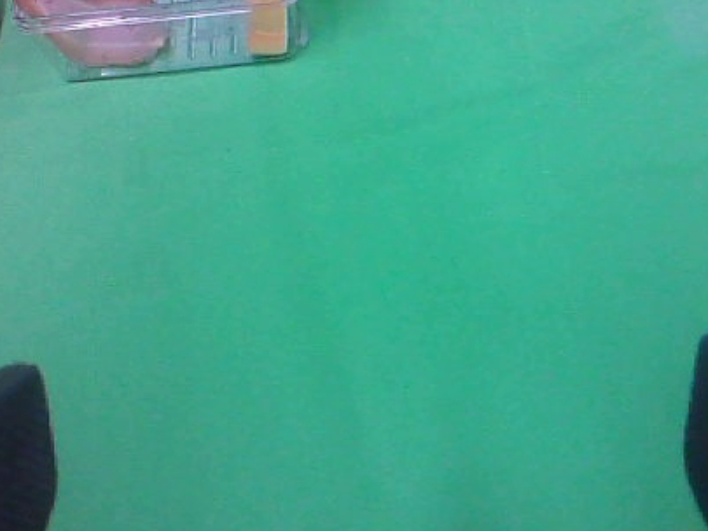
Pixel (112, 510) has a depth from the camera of 328 millimetres.
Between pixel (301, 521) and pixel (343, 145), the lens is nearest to pixel (301, 521).
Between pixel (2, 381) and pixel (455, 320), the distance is 254 millimetres.
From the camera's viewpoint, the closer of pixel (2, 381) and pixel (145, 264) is pixel (2, 381).
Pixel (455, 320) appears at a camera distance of 351 millimetres.
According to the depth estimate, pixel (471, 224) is 371 millimetres from the camera.
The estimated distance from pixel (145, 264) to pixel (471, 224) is 140 millimetres.
